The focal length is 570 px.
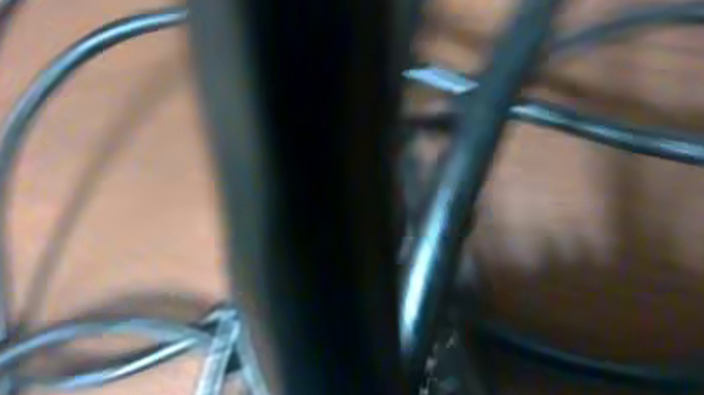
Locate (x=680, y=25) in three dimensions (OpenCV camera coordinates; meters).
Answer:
(0.060, -0.031, 0.098)

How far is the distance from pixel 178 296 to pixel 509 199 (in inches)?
3.20

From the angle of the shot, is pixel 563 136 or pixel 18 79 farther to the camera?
pixel 18 79

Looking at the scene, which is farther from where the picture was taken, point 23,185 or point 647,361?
point 23,185

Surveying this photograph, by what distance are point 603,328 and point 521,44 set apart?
0.056 meters

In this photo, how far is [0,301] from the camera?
16.7 cm

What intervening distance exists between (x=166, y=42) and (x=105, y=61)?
24 mm

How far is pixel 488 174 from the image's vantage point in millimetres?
110

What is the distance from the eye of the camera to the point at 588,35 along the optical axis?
106mm

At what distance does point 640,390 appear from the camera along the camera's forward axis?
91 mm

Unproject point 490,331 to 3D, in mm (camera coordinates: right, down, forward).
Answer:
(25, 24, 104)

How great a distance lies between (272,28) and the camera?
11.1 cm

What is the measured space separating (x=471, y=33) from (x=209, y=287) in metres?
0.083

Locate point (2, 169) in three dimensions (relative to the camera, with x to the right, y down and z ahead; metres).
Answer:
(-0.109, -0.009, 0.180)

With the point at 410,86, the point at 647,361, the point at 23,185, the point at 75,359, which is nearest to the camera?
the point at 647,361

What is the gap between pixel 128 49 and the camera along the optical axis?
165mm

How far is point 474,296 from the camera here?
106mm

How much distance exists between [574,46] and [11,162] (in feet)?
0.546

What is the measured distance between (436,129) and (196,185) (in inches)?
2.50

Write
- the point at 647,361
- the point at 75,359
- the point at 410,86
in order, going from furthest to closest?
the point at 75,359 > the point at 410,86 > the point at 647,361

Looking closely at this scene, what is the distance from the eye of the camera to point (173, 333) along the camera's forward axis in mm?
137

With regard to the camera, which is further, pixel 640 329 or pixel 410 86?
pixel 410 86

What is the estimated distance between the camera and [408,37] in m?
0.124
